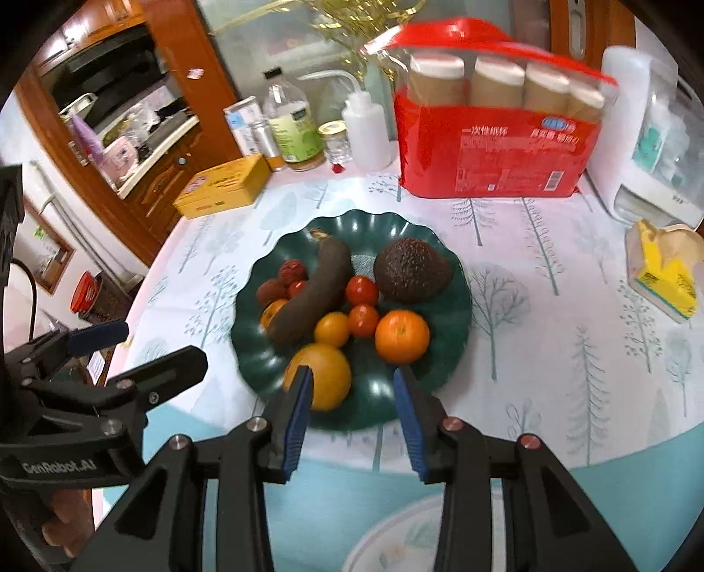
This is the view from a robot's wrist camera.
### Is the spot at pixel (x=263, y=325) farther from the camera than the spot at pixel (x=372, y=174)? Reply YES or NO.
NO.

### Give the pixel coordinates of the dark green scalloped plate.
(x=457, y=308)

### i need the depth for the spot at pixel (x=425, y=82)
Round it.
About 7 in.

